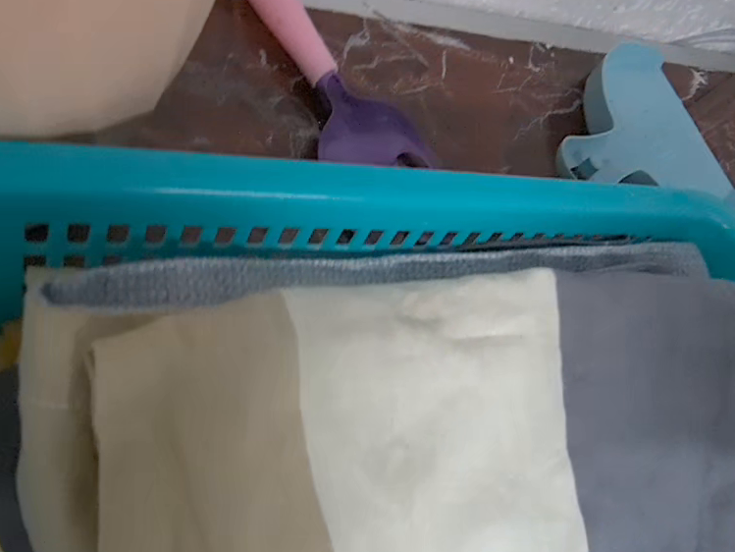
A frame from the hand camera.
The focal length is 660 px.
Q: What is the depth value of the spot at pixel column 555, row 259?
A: The depth is 25.5cm.
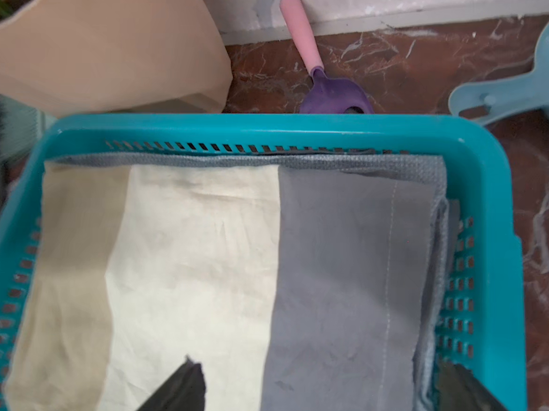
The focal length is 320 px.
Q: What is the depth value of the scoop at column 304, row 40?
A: The depth is 33.7cm.
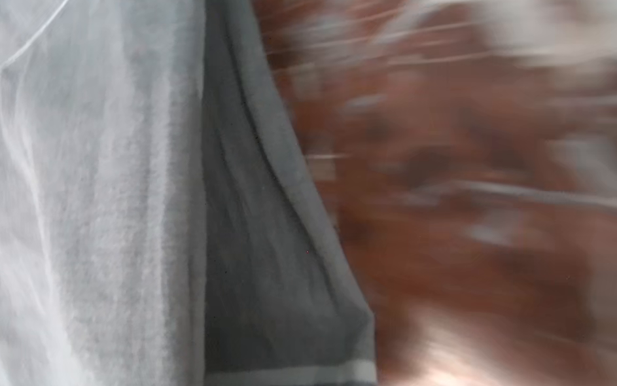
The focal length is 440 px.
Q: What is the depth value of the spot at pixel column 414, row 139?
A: The depth is 13.3cm.
